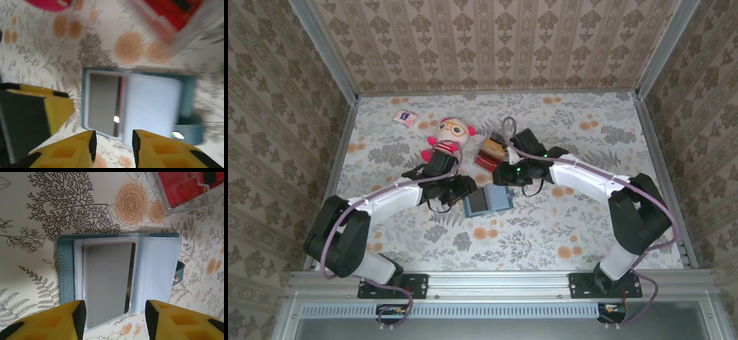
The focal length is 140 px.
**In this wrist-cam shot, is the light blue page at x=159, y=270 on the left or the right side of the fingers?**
right

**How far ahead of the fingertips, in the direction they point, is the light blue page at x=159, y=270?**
3.0 in

